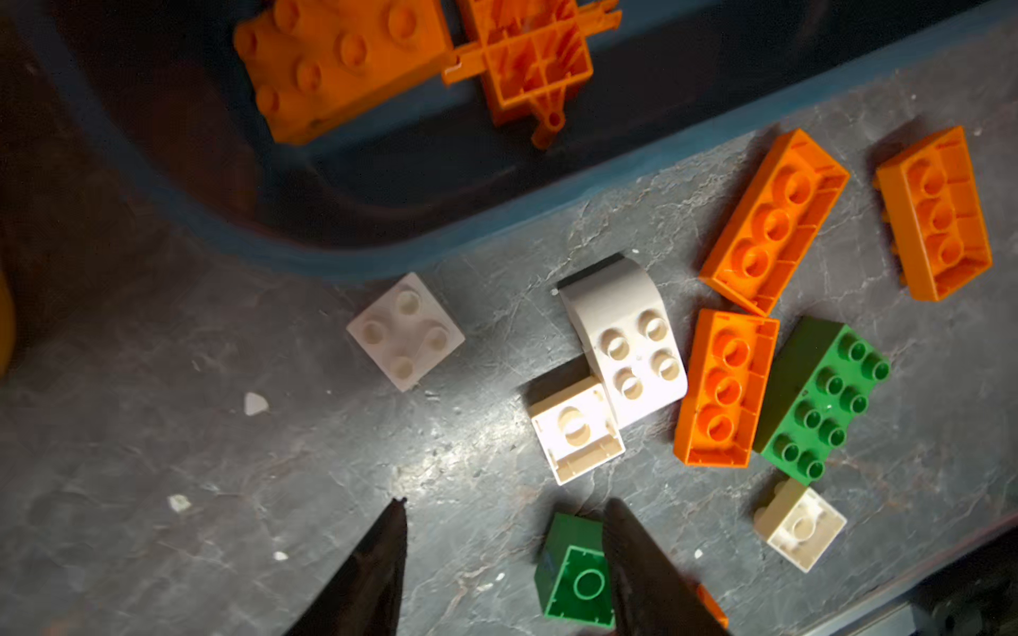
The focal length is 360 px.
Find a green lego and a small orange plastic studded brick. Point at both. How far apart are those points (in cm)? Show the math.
Green lego: at (828, 367), depth ≈ 15.3 cm
Small orange plastic studded brick: at (800, 179), depth ≈ 14.8 cm
Offset across the image ≈ 7.5 cm
Depth offset = 15.3 - 14.8 = 0.5 cm
Distance = √(offset across the image² + depth offset²) = √(7.5² + 0.5²) = 7.5 cm
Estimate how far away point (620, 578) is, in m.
0.081
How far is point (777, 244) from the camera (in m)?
0.147
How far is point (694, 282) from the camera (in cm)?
15.8
